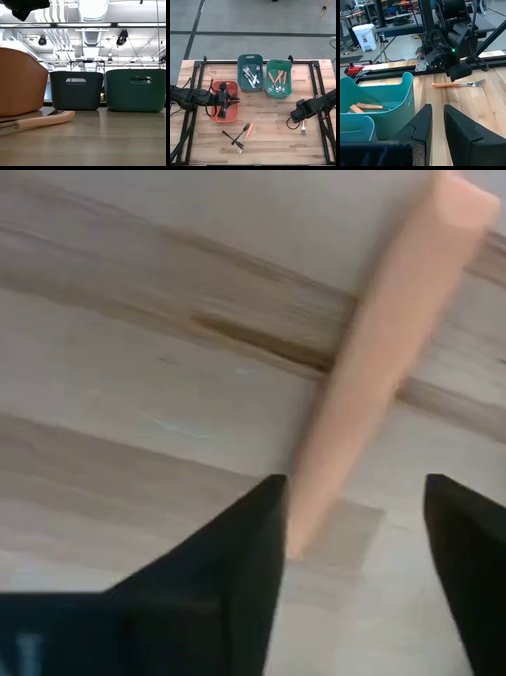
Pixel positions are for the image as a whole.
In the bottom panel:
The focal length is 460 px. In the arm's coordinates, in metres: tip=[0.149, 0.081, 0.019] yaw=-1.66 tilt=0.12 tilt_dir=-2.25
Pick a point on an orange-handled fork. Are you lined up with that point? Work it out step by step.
Orange-handled fork: at (367, 353)
Going straight down, the gripper lands at: (347, 437)
Offset right in the image ≈ 0.006 m
Offset up in the image ≈ 0.026 m
Image right, in the arm's axes = (cos(yaw), sin(yaw)) = (cos(-1.66), sin(-1.66)) = (-0.089, -0.996)
Image up, in the arm's axes = (-sin(yaw), cos(yaw)) = (0.996, -0.089)
Move = offset right * image right + offset up * image up = 0.006 * (-0.089, -0.996) + 0.026 * (0.996, -0.089) = (0.025, -0.008) m
Goal = tip + move = (0.149, 0.081) + (0.025, -0.008) = (0.174, 0.073) m
Length of the move = sqrt(0.025^2 + (-0.008)^2) = 0.026 m
Lined up (within 0.02 m)? 0.026 >= 0.02, so no
